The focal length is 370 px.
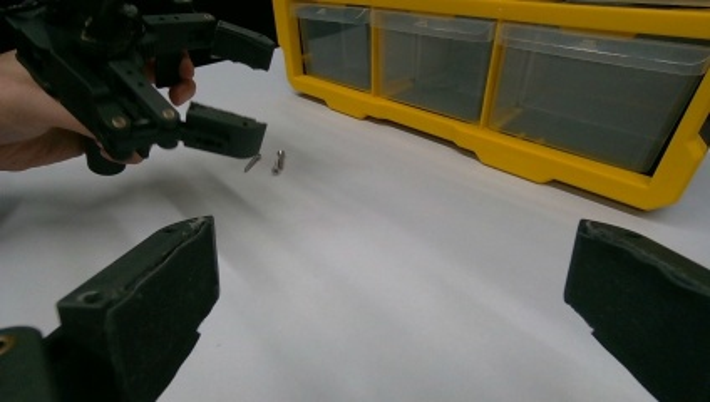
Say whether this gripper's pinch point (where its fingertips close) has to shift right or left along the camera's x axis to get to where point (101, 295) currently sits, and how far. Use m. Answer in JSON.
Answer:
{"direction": "left", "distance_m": 0.047}

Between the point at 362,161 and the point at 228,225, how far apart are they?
0.122 meters

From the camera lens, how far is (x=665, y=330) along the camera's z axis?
69 mm

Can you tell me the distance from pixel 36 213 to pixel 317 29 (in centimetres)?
30.1

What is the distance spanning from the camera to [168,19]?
22.6cm

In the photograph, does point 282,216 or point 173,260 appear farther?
point 282,216

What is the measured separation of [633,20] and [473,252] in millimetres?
153

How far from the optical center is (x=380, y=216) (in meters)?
0.248

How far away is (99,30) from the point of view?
0.592 ft

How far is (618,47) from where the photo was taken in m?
0.204

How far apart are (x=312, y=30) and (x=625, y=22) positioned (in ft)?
0.948

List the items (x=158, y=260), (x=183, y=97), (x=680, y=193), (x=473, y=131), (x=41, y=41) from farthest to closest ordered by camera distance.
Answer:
1. (x=473, y=131)
2. (x=183, y=97)
3. (x=680, y=193)
4. (x=41, y=41)
5. (x=158, y=260)

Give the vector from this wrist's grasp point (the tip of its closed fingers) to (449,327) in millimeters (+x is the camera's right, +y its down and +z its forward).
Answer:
(37, 55, 63)

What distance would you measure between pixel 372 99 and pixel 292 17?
0.137 metres

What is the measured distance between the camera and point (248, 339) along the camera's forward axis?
177 mm

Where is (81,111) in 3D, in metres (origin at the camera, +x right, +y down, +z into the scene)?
(-0.134, -0.044, 0.177)

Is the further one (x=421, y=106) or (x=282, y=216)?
(x=421, y=106)

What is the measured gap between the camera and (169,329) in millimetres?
67

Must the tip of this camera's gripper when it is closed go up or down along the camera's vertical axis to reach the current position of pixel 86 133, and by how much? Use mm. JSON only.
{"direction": "up", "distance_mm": 45}

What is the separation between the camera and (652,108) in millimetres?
214

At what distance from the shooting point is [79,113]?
0.178 metres

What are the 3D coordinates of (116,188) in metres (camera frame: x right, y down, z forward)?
(-0.195, -0.010, 0.296)

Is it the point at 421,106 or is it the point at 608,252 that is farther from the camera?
the point at 421,106

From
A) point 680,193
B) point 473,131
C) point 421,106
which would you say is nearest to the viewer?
point 680,193

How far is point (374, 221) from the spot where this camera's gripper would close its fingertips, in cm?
13.2

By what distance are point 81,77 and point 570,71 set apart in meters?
0.279

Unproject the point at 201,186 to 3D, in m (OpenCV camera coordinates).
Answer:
(-0.123, -0.011, 0.293)
